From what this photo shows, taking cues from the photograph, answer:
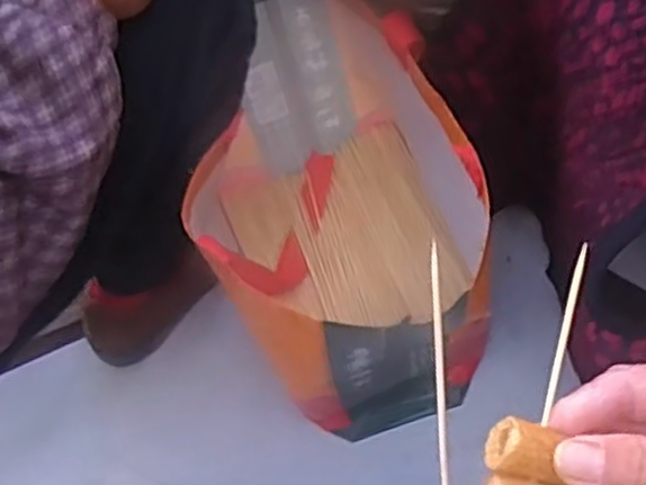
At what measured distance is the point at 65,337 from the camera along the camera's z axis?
856 mm

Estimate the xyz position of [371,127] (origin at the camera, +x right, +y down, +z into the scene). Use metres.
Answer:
(0.051, -0.113, 0.859)

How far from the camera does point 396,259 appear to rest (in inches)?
32.01

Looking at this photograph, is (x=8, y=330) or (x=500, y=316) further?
(x=500, y=316)

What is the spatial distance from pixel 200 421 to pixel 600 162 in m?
0.515

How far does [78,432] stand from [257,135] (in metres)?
0.343

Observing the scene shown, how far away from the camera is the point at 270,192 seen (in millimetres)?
864

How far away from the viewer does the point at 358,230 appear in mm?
828

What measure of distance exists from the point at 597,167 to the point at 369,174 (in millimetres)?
345

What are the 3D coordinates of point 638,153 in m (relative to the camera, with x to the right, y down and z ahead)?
(0.197, -0.055, 0.519)

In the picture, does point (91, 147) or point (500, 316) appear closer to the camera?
point (91, 147)

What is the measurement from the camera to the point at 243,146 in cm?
84.7

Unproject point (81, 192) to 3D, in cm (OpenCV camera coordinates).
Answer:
(-13.6, -2.7, 49.7)

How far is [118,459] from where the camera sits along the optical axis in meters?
0.840

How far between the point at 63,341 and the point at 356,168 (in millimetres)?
337

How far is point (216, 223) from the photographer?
0.835m

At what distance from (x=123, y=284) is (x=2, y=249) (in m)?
0.372

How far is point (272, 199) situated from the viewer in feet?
2.836

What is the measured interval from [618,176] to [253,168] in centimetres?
42.0

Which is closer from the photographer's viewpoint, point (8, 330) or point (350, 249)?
point (8, 330)

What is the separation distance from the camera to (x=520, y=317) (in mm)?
865
